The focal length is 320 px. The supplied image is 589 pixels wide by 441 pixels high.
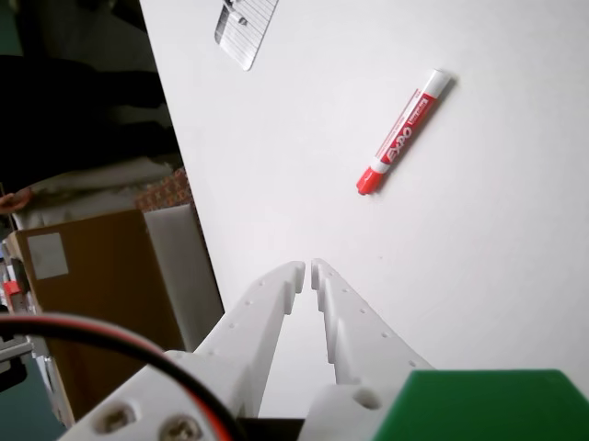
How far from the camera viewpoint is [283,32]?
32.8 centimetres

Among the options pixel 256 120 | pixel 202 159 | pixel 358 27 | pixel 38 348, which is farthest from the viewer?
pixel 38 348

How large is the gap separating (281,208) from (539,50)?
0.895 ft

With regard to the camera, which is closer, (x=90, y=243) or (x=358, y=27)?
(x=358, y=27)

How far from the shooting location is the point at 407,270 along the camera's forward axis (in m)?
0.304

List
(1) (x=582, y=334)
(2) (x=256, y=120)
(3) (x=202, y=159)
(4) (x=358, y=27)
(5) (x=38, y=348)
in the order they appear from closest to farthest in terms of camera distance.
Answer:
(1) (x=582, y=334) → (4) (x=358, y=27) → (2) (x=256, y=120) → (3) (x=202, y=159) → (5) (x=38, y=348)

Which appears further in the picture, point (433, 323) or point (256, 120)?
point (256, 120)

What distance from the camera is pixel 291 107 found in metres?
0.344

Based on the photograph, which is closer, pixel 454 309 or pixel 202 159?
pixel 454 309

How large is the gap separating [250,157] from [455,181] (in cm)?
24.0

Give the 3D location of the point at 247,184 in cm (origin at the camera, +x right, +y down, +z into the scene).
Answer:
(-6.0, -5.3, 42.1)

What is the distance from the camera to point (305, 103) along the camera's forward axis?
0.332m

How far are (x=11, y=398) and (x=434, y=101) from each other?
306.0 cm

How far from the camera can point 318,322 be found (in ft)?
1.416

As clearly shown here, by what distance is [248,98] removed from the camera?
0.380 meters

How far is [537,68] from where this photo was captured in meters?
0.209

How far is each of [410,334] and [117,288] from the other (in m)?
0.667

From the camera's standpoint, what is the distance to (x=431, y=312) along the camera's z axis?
0.300 meters

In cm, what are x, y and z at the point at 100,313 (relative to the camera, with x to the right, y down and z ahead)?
(-42.3, 19.7, 70.8)

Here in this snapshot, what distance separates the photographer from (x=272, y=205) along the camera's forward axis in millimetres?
401

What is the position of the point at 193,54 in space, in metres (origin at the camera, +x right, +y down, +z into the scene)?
(-0.132, -0.227, 0.428)

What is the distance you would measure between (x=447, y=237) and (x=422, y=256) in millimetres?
29

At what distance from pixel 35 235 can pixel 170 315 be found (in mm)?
340
